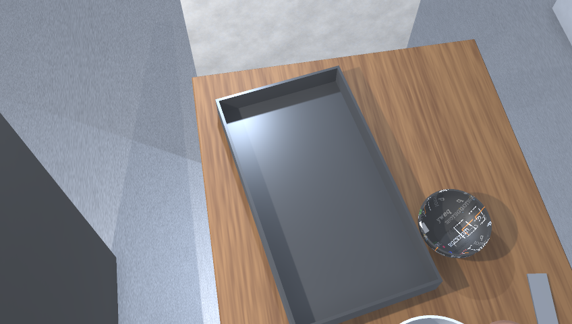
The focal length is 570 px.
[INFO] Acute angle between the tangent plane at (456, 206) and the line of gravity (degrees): 49
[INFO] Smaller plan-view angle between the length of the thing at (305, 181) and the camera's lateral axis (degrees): 71
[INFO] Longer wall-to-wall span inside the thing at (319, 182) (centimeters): 37.6
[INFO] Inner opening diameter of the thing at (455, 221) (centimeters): 9.7
